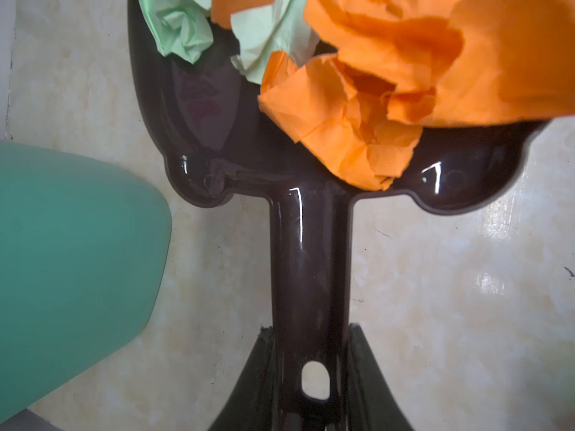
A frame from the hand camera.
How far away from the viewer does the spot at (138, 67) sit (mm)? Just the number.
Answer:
102
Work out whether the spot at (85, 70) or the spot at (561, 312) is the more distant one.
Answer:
spot at (85, 70)
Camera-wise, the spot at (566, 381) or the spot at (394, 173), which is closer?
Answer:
spot at (394, 173)
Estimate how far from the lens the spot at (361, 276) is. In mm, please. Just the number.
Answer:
211
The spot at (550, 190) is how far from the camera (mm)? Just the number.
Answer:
159
